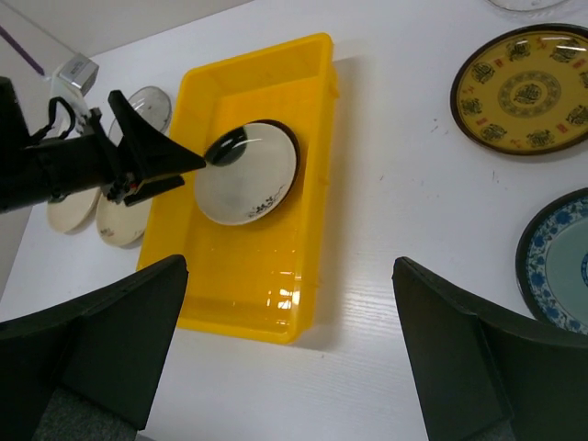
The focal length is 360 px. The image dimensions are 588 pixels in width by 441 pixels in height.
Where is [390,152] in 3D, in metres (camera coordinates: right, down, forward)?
(0.103, -0.077, 0.425)

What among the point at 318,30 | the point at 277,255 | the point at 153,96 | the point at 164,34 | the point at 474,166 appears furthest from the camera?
the point at 164,34

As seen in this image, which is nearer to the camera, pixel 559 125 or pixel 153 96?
pixel 559 125

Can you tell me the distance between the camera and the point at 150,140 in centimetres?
39.1

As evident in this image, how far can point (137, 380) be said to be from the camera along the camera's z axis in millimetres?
107

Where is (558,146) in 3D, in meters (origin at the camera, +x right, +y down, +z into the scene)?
(0.243, -0.068, 0.338)

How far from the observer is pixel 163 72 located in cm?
68.7

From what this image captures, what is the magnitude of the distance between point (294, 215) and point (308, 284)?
0.346 ft

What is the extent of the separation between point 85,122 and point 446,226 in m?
0.391

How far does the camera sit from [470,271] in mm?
348

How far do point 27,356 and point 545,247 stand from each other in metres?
0.372

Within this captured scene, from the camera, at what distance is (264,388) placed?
40.6 centimetres

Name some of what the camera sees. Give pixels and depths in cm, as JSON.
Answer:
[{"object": "dark brown plate", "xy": [525, 90], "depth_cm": 37.2}, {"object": "blue-patterned plate", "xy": [561, 262], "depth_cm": 31.5}]

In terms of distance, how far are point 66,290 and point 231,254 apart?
13.86 inches

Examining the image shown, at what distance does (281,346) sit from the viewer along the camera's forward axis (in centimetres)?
41.1

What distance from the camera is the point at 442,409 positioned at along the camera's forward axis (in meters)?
0.097

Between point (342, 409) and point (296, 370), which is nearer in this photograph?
point (342, 409)

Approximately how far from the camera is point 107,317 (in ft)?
0.296
